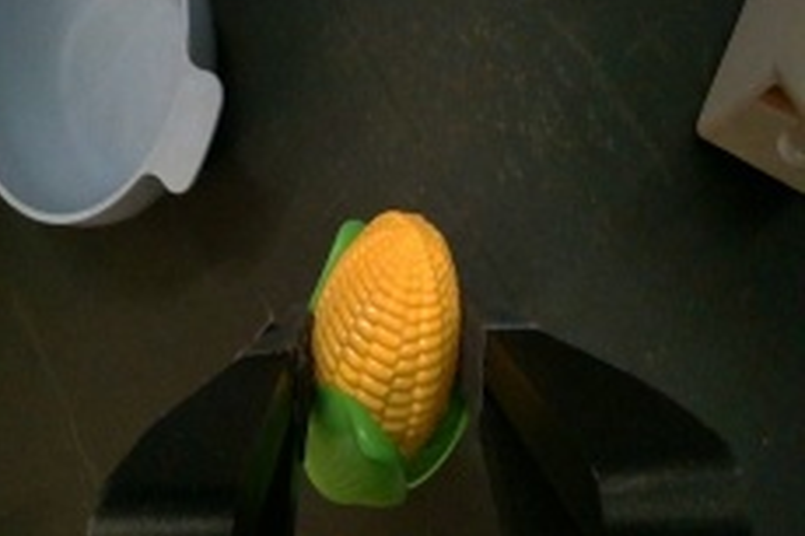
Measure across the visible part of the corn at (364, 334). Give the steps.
Actual size: about 3.3 cm
Edge pixels: (313, 334), (456, 334)
Size in pixels = 456 - 313 = 143 px
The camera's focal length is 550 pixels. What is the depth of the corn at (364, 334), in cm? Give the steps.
Distance = focal length * actual size / size in pixels = 550 * 3.3 / 143 = 12.7 cm
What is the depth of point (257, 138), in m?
0.286
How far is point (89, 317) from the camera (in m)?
0.301
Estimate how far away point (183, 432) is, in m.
0.086
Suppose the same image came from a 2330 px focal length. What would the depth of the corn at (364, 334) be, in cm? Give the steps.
Distance = focal length * actual size / size in pixels = 2330 * 3.3 / 143 = 53.8 cm
